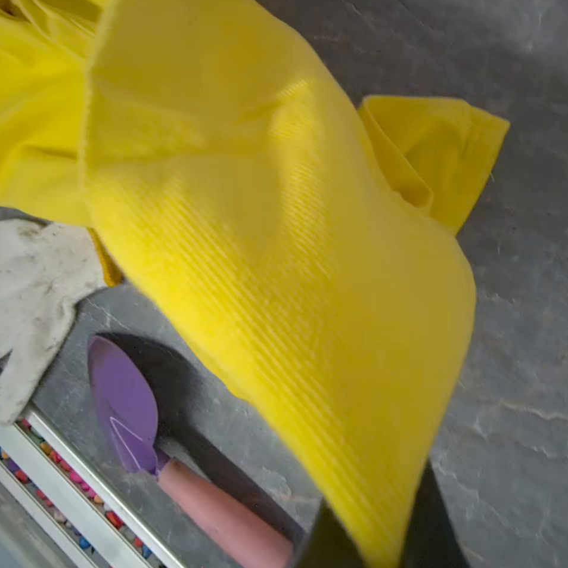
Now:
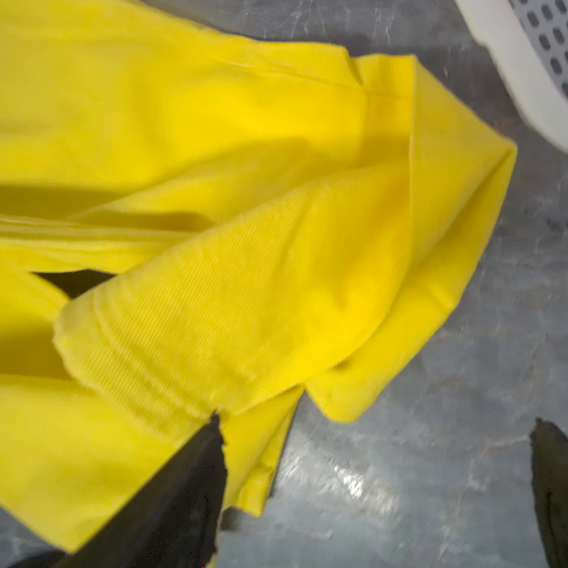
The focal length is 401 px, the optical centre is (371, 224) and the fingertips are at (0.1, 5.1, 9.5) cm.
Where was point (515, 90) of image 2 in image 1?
out of view
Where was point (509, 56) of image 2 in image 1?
out of view
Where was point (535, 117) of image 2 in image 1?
out of view
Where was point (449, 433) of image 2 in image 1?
[471, 379]
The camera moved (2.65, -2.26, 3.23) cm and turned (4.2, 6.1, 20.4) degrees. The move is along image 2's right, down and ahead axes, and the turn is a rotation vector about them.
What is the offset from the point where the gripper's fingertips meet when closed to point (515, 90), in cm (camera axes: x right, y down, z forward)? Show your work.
Same point in image 1: out of view, so can't triangulate
Estimated depth ~ 15.0 cm
Right of the camera ~ 5.4 cm
Down from the camera ~ -4.6 cm
From the fingertips = (right, down, depth) - fingertips = (5.4, -4.6, 15.0) - (0.1, 5.1, 9.5) = (5.3, -9.7, 5.5) cm
Between the fingers? no
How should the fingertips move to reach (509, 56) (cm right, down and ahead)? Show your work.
Same point in image 1: out of view, so can't triangulate
Estimated depth ~ 15.1 cm
Right of the camera ~ 5.2 cm
Down from the camera ~ -5.9 cm
From the fingertips = (right, down, depth) - fingertips = (5.2, -5.9, 15.1) - (0.1, 5.1, 9.5) = (5.1, -11.0, 5.6) cm
Between the fingers? no
